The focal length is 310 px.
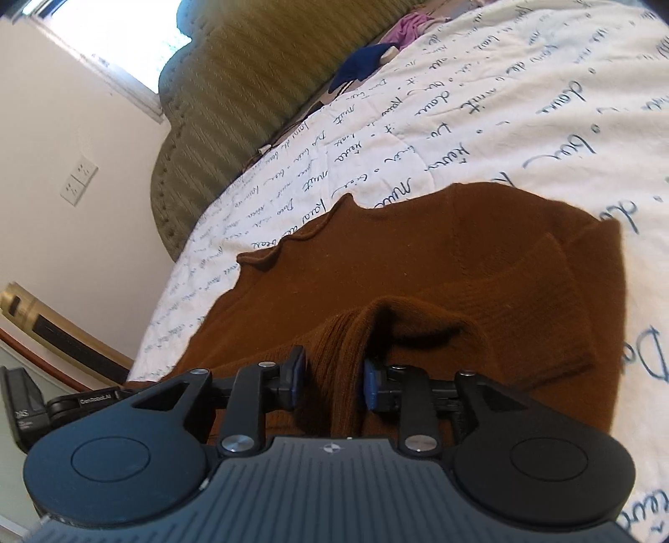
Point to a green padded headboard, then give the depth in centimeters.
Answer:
[234,96], 97.6 centimeters

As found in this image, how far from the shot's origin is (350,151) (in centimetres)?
35.8

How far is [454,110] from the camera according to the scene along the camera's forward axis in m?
0.251

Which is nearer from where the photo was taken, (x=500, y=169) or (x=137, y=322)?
(x=500, y=169)

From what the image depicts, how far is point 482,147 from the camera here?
0.197m

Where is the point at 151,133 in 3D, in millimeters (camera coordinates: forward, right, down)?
(914, -658, -535)

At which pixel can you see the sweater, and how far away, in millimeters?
[439, 259], 176 millimeters

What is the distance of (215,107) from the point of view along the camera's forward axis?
3.144 ft

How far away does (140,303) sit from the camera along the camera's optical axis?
3.408 ft

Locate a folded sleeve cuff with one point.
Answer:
(543,301)

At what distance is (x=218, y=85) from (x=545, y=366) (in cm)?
122.8

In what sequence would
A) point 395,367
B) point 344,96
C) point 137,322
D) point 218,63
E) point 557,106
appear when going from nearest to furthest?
point 395,367, point 557,106, point 344,96, point 218,63, point 137,322

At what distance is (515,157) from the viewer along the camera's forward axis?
0.558 feet

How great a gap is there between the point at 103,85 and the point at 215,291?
1.080 m

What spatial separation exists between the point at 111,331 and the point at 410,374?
1278 millimetres

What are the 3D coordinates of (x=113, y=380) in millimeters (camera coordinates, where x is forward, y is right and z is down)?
(825, -734, 347)

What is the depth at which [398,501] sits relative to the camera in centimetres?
4.1

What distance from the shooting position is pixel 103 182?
2.864 feet

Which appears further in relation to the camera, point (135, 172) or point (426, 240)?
point (135, 172)

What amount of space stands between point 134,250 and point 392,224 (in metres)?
1.086
